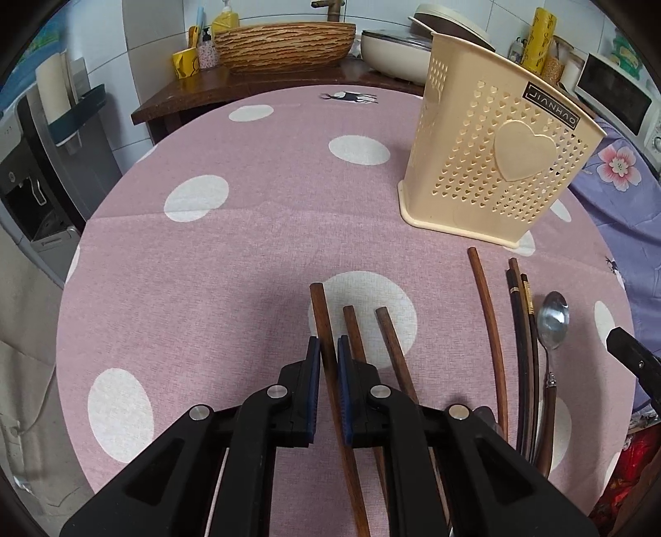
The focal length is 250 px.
Which is nearest the camera out of the cream perforated holder located at (491,165) and the single long brown chopstick located at (485,306)? -> the cream perforated holder
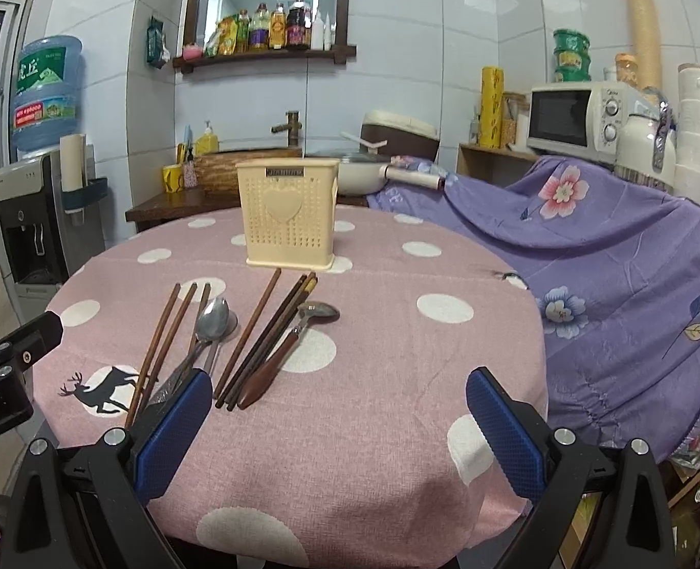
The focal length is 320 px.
Which is nearest the camera out of the round pink dotted table located at (389,357) and the microwave located at (578,116)? -> the round pink dotted table
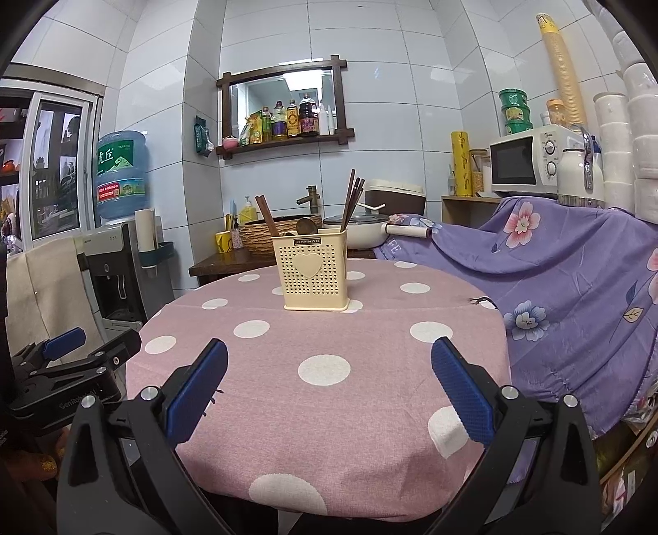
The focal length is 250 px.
Which is nearest the camera out of the wooden spoon located at (306,225) and the microwave located at (531,162)? -> the wooden spoon
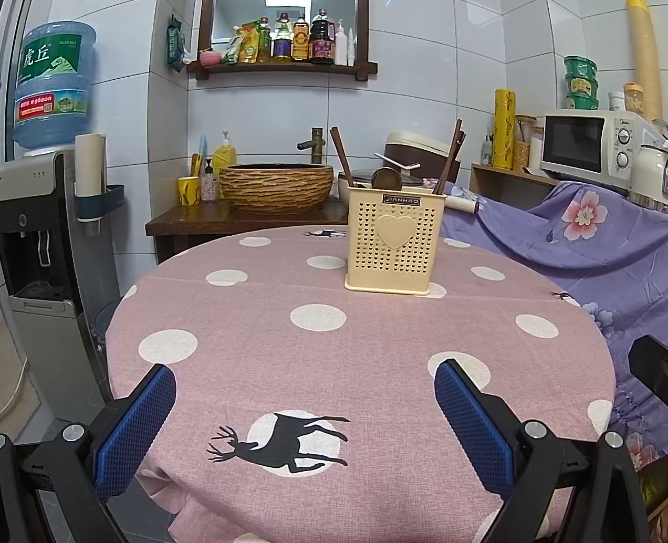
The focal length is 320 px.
Which is nearest the camera out of the spot at (279,16) and the woven basin located at (275,187)? -> the woven basin located at (275,187)
